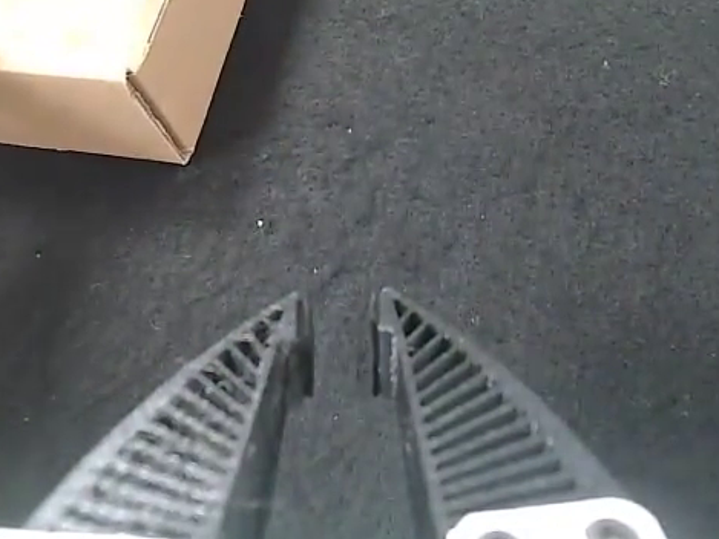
Measured from the camera, the point at (656, 391) is 7.7 inches away.
From the point at (586, 144) to the point at (606, 247) it is 1.5 inches.
The point at (370, 236) sits 9.1 inches from the camera.
As the crow flies, the point at (577, 282) to the point at (351, 296) is 2.8 inches.
The point at (595, 75) has a depth from the camera of 9.4 inches.
The range from the camera to the point at (577, 282) is 8.3 inches.
